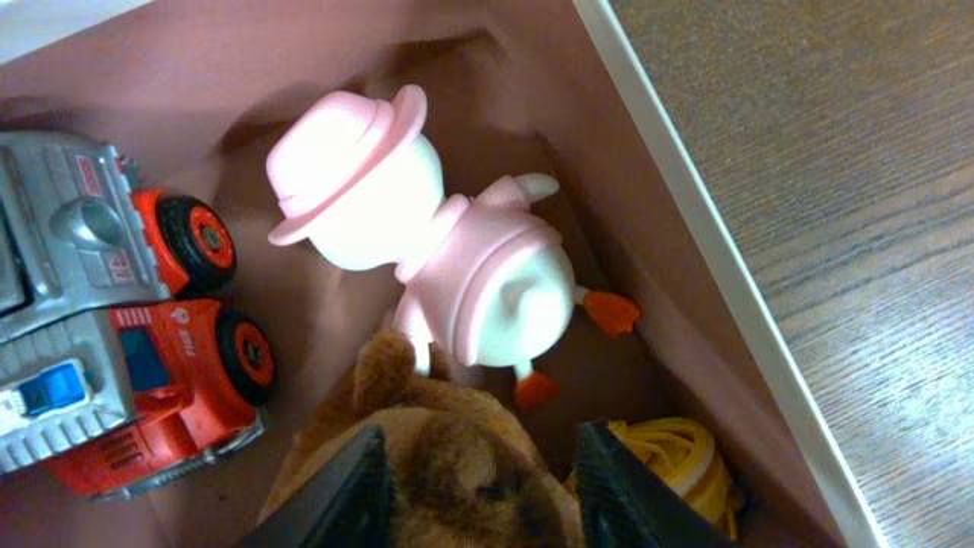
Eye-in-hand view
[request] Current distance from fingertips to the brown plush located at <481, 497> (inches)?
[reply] approximately 0.3 in
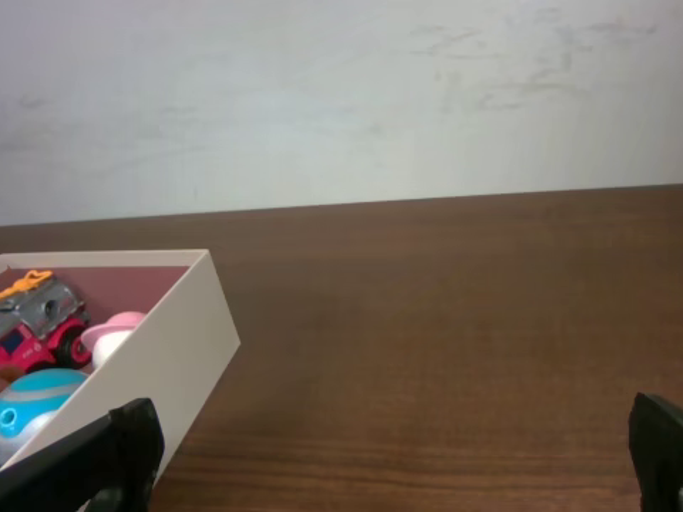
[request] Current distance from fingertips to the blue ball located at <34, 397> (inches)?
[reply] approximately 9.2 in
